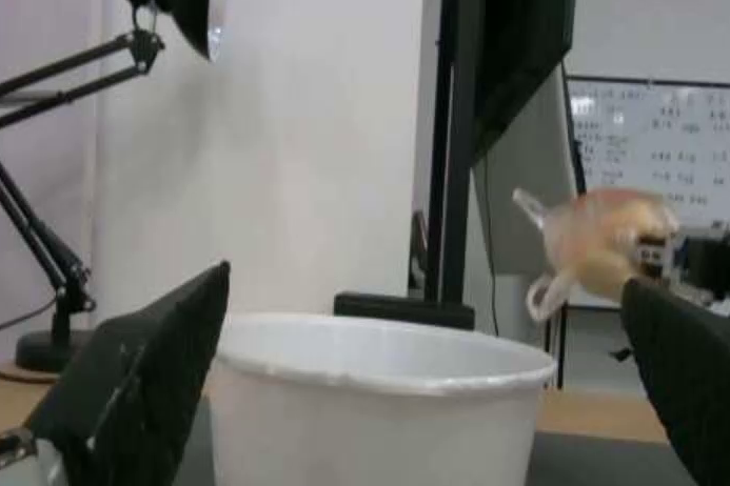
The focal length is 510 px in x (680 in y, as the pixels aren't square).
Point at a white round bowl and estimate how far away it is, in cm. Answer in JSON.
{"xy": [372, 439], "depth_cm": 24.0}
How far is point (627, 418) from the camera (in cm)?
68.6
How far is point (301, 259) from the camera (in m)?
0.862
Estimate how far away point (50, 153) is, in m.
0.826
